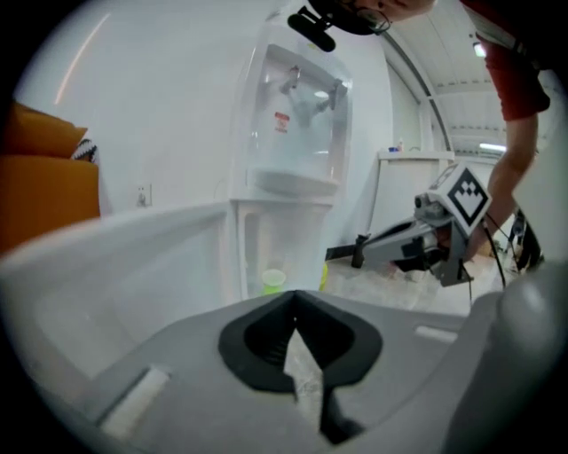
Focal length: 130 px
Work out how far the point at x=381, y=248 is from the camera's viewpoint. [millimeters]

about 158 millimeters

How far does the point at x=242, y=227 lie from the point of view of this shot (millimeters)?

about 273 millimeters

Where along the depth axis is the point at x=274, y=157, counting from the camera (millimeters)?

about 253 millimeters

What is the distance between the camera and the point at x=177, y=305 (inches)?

about 5.3 inches

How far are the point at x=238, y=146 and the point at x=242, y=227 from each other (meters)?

about 0.157 meters

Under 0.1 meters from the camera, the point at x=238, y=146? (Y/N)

N

